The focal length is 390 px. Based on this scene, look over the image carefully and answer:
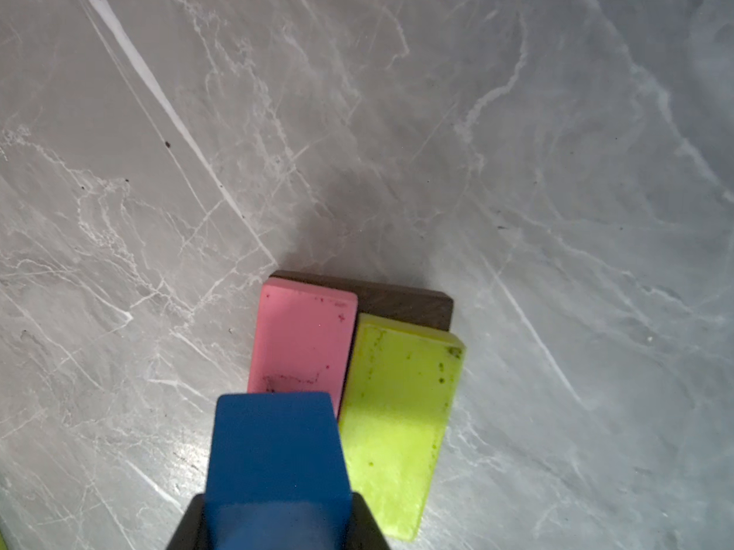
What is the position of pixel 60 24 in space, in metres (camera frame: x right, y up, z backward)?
(-0.125, 0.097, -0.140)

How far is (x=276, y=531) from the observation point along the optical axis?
0.076m

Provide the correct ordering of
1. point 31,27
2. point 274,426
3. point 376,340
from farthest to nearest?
point 31,27 > point 376,340 > point 274,426

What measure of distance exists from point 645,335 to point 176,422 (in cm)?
18.8

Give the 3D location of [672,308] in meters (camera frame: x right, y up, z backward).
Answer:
(0.104, -0.012, -0.167)

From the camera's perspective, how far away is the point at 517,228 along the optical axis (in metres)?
0.160

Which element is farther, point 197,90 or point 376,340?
point 197,90

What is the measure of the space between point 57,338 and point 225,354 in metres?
0.082

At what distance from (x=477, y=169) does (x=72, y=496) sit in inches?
9.01

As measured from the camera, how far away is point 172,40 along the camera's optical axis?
0.144m

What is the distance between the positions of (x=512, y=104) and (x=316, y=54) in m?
0.072

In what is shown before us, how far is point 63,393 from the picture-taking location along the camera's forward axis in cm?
15.8

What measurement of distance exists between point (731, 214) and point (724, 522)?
10.6cm

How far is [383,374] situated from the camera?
0.383 ft

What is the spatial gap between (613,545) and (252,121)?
0.210 m

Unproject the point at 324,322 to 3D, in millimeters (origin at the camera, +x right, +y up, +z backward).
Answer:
(-13, -13, -114)

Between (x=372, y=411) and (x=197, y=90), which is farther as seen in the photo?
(x=197, y=90)

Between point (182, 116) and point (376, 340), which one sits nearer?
point (376, 340)

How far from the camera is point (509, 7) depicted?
15.1 centimetres

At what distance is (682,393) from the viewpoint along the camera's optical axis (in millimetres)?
171

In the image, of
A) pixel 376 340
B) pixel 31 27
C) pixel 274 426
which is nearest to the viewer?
pixel 274 426

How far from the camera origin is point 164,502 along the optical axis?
0.546 feet

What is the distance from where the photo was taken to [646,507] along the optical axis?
176mm
